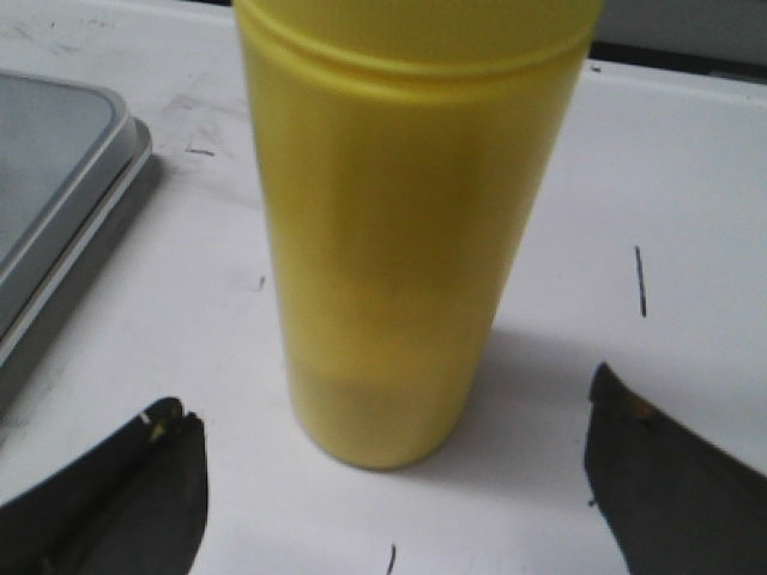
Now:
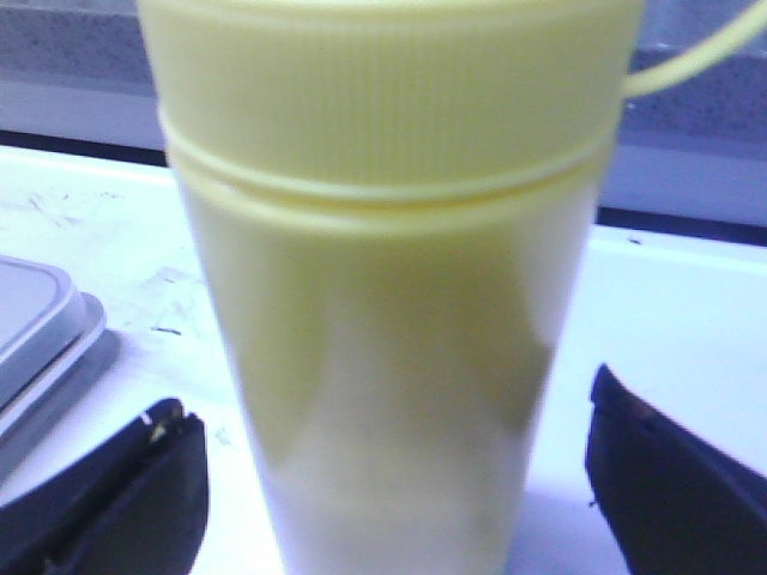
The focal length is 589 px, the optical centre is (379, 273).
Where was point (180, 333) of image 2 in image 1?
[213, 154]
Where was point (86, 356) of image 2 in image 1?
[139, 175]
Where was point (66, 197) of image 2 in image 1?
[52, 24]
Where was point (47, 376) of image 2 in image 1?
[119, 188]
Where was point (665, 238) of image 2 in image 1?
[620, 67]
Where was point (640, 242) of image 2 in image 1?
[601, 70]
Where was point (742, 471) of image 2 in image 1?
on the gripper
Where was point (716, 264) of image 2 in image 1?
[660, 88]
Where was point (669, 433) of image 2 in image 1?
on the gripper
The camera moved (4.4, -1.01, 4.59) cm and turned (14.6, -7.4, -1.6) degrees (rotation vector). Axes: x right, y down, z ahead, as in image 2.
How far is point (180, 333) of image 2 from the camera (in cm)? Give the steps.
Same point in image 1: (213, 154)
Lens distortion: small
With the camera's turn undone = (213, 154) rotated by (-14.6, 7.4, 1.6) degrees = (296, 304)
Parallax in x = 296 - 180 = 116 px
Pixels from centre = 296 - 379 = -83 px
Depth = (focal length * move right - pixels from centre * move ahead) / parallax = (589 * 4.4 - (-83) * 4.59) / 116 = (2591.6 - (-380.97)) / 116 = 2972.57 / 116 = 25.6 cm
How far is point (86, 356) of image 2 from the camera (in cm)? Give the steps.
Same point in image 1: (139, 175)
Lens distortion: small
With the camera's turn undone = (139, 175) rotated by (-14.6, 7.4, 1.6) degrees = (227, 322)
Parallax in x = 227 - 86 = 141 px
Pixels from centre = 227 - 379 = -152 px
Depth = (focal length * move right - pixels from centre * move ahead) / parallax = (589 * 4.4 - (-152) * 4.59) / 141 = (2591.6 - (-697.68)) / 141 = 3289.28 / 141 = 23.3 cm
